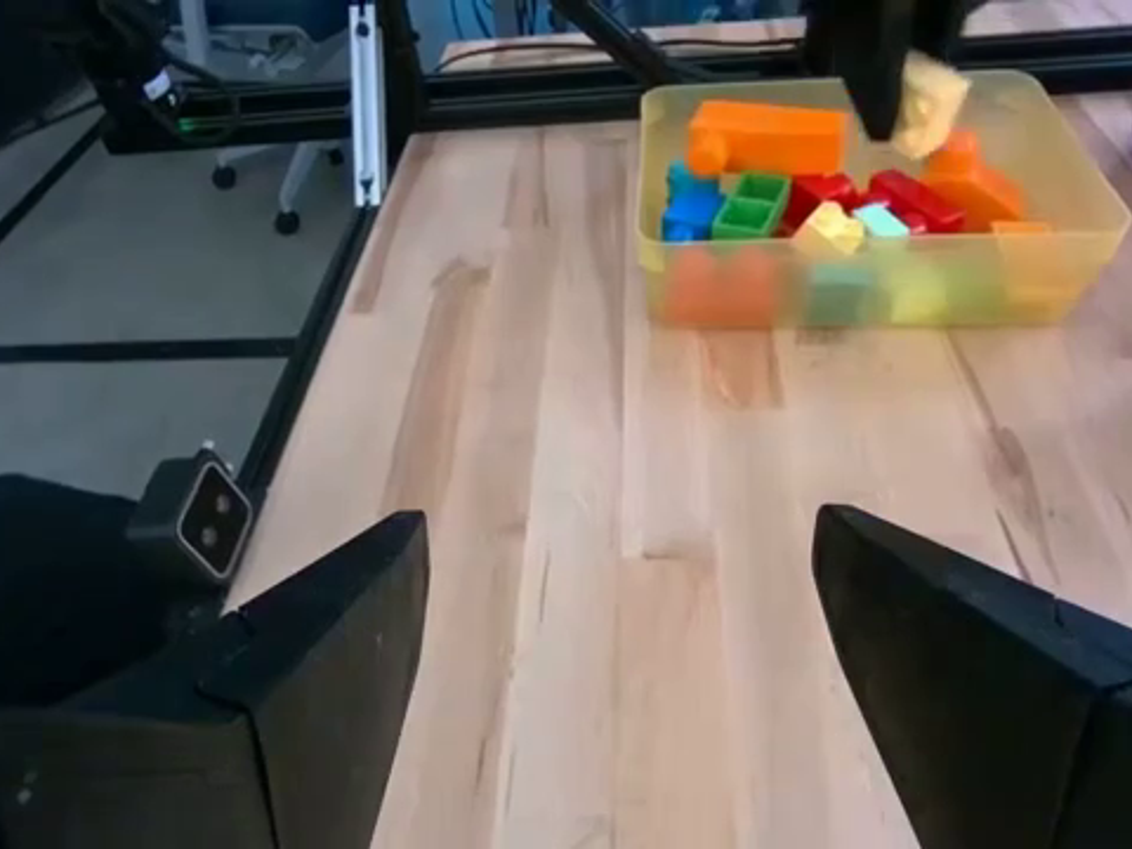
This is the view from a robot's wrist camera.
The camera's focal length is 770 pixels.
Operator: hey which is further back, the pale yellow block located at [935, 86] or the yellow tray located at [977, 279]
Robot: The yellow tray
Operator: distance the orange block located at [751, 137] and the yellow tray located at [977, 279]
A rough figure will do. Say it as you would aloud.
Robot: Six inches
Operator: What's the length of the vector from the pale yellow block located at [935, 86] to the green block located at [746, 220]? A rough figure will do. Say it as you would aloud.
Robot: Six inches
Operator: How long is it, the orange block located at [751, 137]? A rough figure will do. Say it as you would aloud.
Robot: Four inches
Operator: Quick one: is the orange block located at [751, 137] under 4 inches wide?
Robot: Yes
Operator: Guess how far the green block located at [746, 220] is from the lens. A rough figure will do. Say it as you would aloud.
Robot: Nineteen inches
